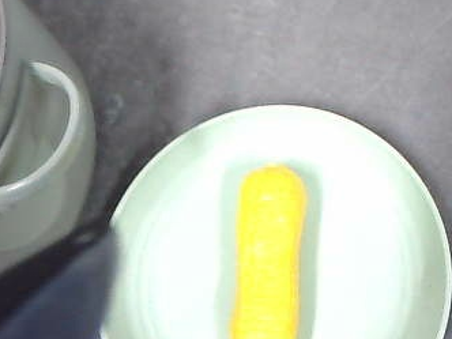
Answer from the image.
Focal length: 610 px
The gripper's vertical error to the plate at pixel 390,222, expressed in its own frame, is 12 centimetres down.
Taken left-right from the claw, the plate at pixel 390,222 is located 6 centimetres to the right.
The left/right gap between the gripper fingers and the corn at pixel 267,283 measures 1 centimetre to the left.
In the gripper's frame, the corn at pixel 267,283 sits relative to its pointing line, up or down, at 13 centimetres down.
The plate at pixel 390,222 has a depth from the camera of 37 centimetres.
